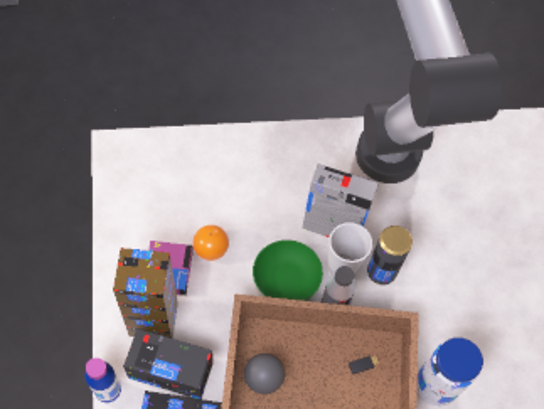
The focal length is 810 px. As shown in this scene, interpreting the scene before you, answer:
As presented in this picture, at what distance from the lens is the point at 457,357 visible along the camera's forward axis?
119.3 centimetres

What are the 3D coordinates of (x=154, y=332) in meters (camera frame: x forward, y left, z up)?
(1.302, 0.193, -0.210)

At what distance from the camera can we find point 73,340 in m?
2.01

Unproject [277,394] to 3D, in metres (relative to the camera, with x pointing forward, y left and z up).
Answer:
(1.298, -0.008, -0.312)

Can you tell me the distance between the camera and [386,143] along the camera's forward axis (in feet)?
4.60

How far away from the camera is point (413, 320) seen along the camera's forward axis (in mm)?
1295

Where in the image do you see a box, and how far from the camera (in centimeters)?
(169, 364), 124.2 centimeters

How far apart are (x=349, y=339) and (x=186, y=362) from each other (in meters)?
0.29

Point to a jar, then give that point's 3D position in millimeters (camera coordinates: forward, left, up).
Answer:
(448, 371), at (1182, -262, -247)

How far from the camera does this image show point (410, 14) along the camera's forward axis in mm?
1207

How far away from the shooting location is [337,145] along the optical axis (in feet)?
5.03

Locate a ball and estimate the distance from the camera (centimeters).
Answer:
[265, 374], 124.7 centimeters

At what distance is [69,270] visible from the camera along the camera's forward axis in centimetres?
210.1

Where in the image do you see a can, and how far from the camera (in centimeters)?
(389, 254), 129.2 centimeters

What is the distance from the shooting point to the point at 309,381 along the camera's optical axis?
1311 mm
